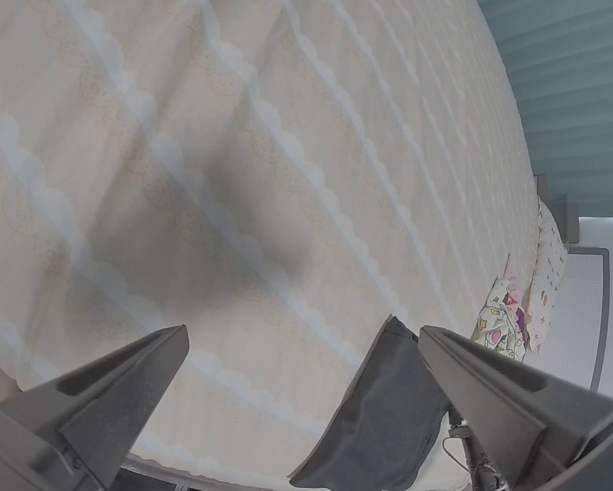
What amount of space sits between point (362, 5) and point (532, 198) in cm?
127.9

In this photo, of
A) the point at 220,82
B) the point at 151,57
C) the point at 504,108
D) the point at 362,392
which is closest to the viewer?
the point at 151,57

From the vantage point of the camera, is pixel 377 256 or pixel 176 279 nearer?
pixel 176 279

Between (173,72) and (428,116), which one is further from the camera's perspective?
(428,116)

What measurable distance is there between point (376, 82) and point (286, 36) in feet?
0.375

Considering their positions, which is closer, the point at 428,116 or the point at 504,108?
the point at 428,116

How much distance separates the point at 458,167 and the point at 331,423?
1.311 feet

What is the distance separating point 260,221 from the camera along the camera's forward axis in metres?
0.172

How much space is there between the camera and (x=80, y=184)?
10.4cm

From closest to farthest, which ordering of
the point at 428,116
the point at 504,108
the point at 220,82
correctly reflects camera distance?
the point at 220,82 < the point at 428,116 < the point at 504,108

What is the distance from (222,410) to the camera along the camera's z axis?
0.549 ft

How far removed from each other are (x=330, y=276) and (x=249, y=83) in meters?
0.164

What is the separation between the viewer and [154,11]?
4.04 inches

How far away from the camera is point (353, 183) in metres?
0.221

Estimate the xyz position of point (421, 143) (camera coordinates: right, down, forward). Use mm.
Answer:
(147, -126, 288)

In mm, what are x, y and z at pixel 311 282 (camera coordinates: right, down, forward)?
(4, 30, 203)

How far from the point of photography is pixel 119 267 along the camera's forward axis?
0.123 metres

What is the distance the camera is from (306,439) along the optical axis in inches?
8.63

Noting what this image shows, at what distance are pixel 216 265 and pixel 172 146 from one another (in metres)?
0.079

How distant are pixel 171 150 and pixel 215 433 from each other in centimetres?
20.3

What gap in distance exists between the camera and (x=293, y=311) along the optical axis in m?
0.196

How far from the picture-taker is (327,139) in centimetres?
19.8

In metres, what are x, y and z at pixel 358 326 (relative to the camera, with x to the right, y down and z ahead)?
(0.051, 0.081, 0.244)
